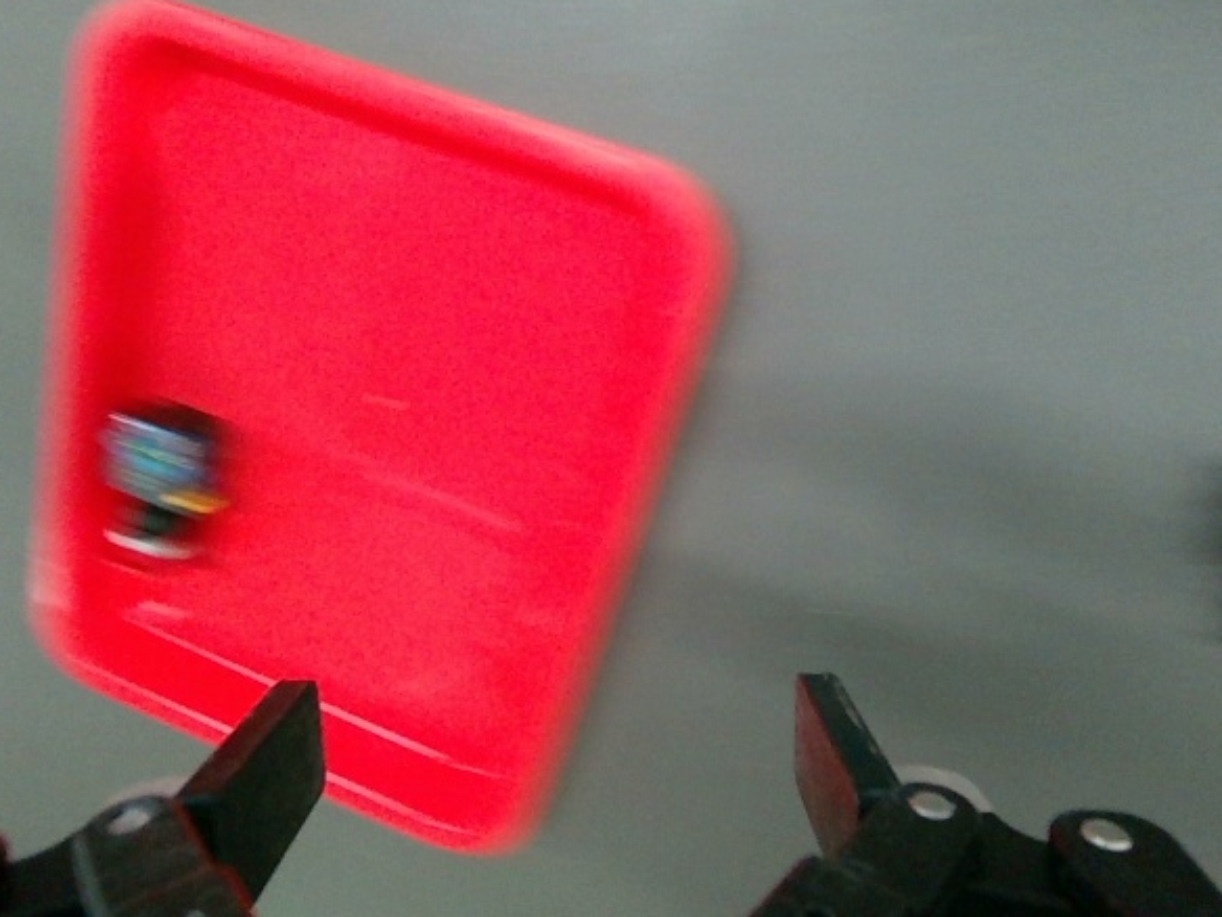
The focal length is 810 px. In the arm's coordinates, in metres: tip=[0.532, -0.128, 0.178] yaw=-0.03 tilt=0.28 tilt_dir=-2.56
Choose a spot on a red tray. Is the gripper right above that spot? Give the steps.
Red tray: at (436, 300)
Going straight down, the gripper lands at: (689, 464)
Offset right in the image ≈ -0.108 m
Offset up in the image ≈ 0.069 m
Image right, in the arm's axes = (cos(yaw), sin(yaw)) = (cos(-0.03), sin(-0.03)) = (1.000, -0.030)
Image up, in the arm's axes = (-sin(yaw), cos(yaw)) = (0.030, 1.000)
Move = offset right * image right + offset up * image up = -0.108 * (1.000, -0.030) + 0.069 * (0.030, 1.000) = (-0.106, 0.072) m
New position = tip + move = (0.532, -0.128) + (-0.106, 0.072) = (0.426, -0.056) m
Length of the move = sqrt((-0.106)^2 + 0.072^2) = 0.128 m
Lined up (within 0.02 m)? 0.128 >= 0.02, so no
